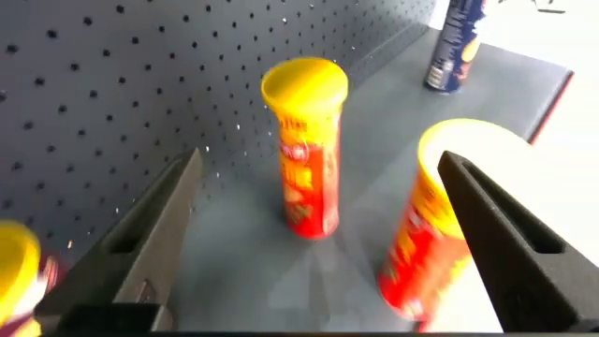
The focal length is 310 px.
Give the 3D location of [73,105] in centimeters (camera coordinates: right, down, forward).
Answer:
(-19.2, -6.0, 25.6)

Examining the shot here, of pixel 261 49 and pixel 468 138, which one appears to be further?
pixel 261 49

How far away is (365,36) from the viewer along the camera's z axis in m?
0.535

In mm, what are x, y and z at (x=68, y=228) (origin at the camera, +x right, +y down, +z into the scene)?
(-230, 53, 301)

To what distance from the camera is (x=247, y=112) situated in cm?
40.6

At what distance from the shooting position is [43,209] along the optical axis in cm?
27.7

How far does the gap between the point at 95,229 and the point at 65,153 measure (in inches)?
3.72

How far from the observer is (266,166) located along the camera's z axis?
1.530 feet

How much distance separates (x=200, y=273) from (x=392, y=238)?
0.232 meters

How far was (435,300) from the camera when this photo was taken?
0.911ft

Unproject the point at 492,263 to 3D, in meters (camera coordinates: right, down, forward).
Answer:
(0.058, 0.027, 0.092)

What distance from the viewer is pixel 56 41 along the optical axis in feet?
0.753

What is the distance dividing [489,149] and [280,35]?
0.293 metres

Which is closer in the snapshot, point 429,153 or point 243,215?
point 429,153

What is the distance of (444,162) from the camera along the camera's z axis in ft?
0.399

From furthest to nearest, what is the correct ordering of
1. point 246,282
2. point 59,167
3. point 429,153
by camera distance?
point 246,282, point 59,167, point 429,153

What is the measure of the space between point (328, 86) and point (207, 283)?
0.847 ft

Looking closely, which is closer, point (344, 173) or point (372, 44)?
point (344, 173)

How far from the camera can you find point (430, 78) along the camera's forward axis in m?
0.543

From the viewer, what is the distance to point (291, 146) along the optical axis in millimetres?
270

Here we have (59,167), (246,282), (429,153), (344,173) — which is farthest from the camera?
(344,173)

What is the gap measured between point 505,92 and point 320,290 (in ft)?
1.618

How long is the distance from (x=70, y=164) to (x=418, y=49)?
0.669 meters
